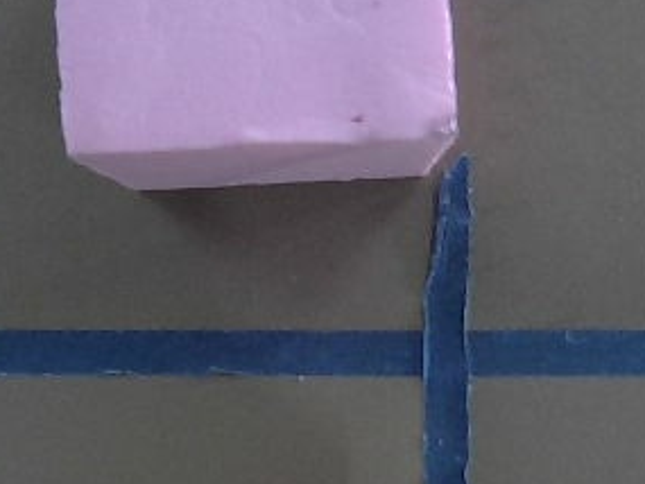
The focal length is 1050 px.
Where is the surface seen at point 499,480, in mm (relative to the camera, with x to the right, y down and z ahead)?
(37, 51, 221)

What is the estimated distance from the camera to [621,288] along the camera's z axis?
8.84 inches

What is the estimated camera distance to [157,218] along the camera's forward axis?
22.4 cm

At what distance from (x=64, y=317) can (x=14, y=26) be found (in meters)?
0.063

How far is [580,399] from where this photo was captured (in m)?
0.223

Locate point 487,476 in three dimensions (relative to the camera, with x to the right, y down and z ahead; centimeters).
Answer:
(3.5, 5.0, 22.2)

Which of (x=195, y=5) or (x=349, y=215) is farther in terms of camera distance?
(x=349, y=215)

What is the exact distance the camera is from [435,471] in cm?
22.1

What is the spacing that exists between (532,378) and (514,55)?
6.9 cm

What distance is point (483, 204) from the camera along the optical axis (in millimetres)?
225

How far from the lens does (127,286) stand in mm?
223

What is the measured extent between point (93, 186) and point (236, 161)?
0.052 m

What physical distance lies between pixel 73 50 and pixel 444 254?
0.092 m

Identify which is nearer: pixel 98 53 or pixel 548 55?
pixel 98 53

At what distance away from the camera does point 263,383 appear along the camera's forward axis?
222 millimetres

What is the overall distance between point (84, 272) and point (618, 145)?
0.116 meters

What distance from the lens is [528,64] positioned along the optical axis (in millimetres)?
227

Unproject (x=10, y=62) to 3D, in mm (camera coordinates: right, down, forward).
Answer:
(-66, -38, 226)

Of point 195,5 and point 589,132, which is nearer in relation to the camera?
point 195,5

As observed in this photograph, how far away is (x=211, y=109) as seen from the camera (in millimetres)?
167
